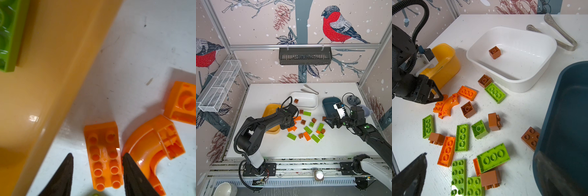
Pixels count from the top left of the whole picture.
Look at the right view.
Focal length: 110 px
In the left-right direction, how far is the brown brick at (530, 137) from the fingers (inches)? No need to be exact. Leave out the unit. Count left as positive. -4
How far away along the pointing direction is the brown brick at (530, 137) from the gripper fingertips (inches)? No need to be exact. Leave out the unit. 4
